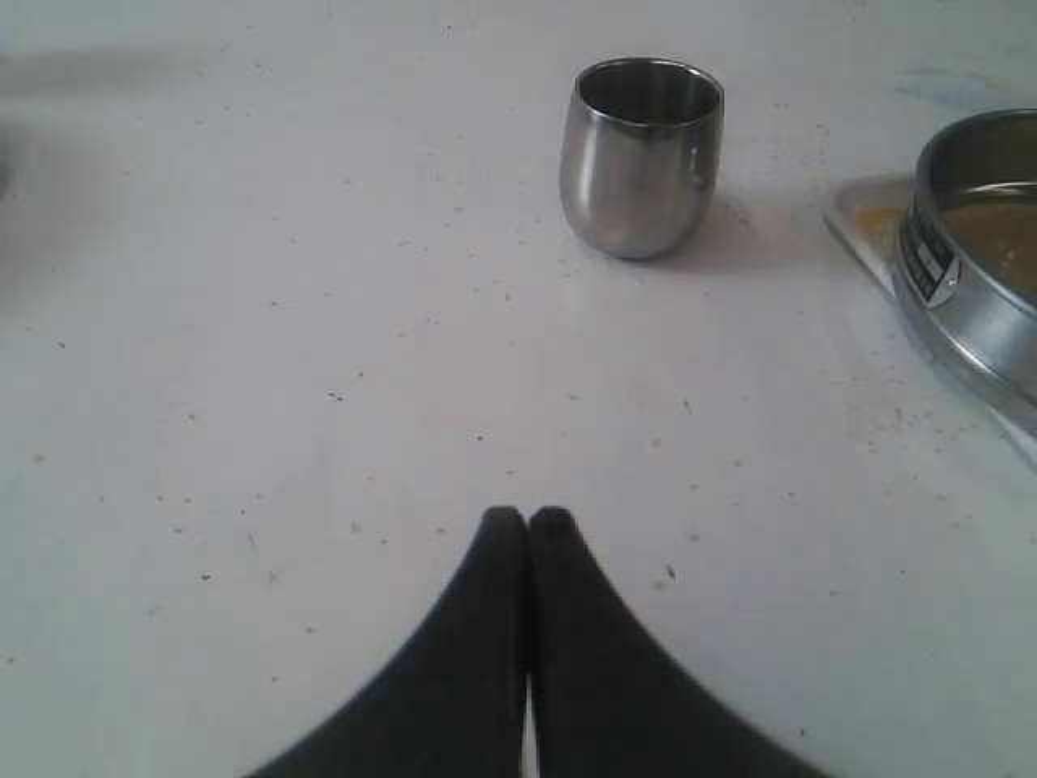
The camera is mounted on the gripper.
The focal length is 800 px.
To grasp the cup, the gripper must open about 7.6 cm.
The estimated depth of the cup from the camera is 36.1 cm.
